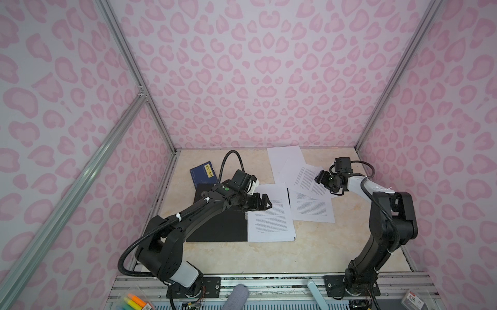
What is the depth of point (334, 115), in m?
1.088
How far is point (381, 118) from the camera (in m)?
1.047
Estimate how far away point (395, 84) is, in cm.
91.1
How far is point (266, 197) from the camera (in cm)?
76.0
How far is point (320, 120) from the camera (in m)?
1.120
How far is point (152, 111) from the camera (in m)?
1.019
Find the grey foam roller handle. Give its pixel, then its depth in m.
(238, 298), 0.698 m
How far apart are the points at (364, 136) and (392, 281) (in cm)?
77.1
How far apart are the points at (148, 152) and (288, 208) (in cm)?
78.6
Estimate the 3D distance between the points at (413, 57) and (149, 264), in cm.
119.8
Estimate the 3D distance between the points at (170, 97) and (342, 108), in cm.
91.1
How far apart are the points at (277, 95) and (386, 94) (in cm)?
54.1
